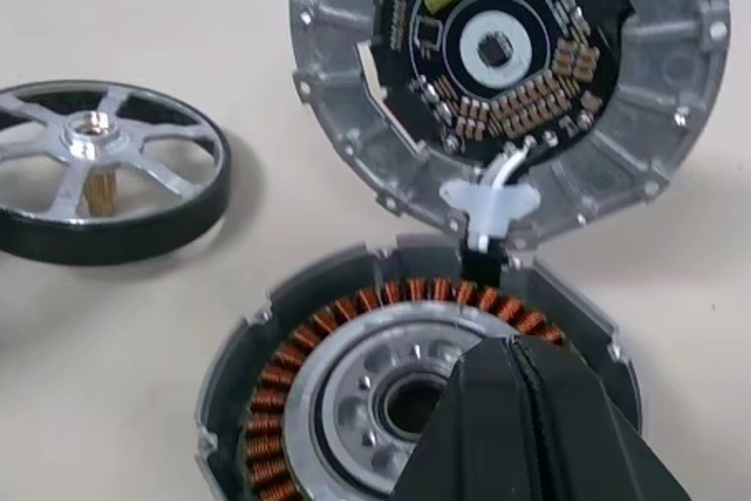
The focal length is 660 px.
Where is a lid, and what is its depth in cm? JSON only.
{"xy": [511, 62], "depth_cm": 14.4}
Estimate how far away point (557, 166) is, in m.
0.152
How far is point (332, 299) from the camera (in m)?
0.167
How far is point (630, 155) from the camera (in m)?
0.145
